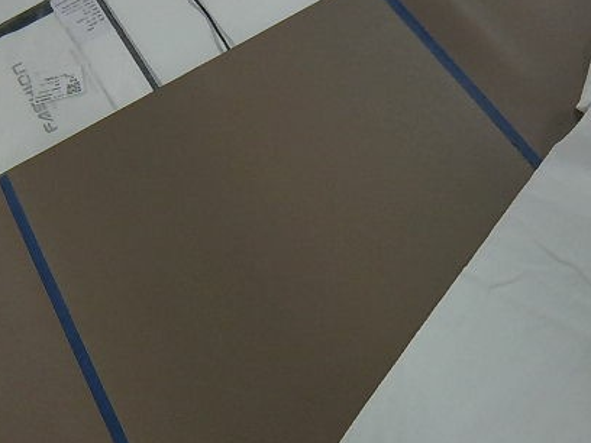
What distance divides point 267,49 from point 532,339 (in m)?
0.355

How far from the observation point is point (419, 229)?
551 millimetres

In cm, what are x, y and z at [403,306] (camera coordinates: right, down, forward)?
(8.4, 6.6, 52.3)

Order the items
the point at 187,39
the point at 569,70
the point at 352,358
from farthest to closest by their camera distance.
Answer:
1. the point at 187,39
2. the point at 569,70
3. the point at 352,358

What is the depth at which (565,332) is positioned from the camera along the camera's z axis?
1.642 feet

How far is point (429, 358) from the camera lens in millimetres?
503

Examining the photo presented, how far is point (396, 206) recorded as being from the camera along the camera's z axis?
0.563 metres

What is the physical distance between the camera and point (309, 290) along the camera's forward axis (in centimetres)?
53.8

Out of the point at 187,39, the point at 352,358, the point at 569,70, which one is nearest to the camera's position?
the point at 352,358

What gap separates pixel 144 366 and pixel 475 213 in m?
0.294

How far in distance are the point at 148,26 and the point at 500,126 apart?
0.448 m

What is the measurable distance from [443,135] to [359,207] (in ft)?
0.325

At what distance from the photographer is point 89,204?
59.7 cm

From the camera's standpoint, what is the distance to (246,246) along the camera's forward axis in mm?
561

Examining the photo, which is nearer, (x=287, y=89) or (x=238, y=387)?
(x=238, y=387)

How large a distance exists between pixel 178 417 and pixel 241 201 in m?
0.187

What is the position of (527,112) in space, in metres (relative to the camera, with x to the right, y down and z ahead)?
(0.200, -0.094, 0.587)

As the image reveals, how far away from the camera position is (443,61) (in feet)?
2.036

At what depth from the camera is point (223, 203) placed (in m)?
0.582

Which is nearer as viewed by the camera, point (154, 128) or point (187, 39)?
point (154, 128)

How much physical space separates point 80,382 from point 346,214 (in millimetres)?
254

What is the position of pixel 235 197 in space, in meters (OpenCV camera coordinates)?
(-0.052, -0.020, 0.584)

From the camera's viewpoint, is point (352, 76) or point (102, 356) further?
point (352, 76)
